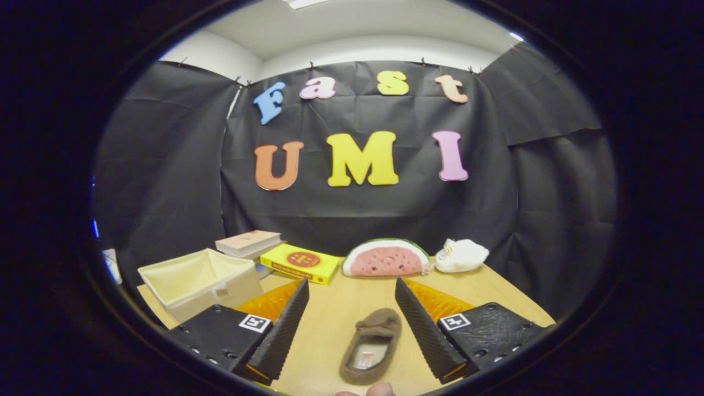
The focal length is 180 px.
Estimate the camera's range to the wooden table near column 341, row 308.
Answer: 377mm.
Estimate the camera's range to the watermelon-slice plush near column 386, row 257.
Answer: 556mm.
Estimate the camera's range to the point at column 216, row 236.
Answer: 885mm.
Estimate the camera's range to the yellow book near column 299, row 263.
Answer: 560mm.
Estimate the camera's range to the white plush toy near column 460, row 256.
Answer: 499mm.
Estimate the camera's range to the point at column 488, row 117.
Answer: 745mm.
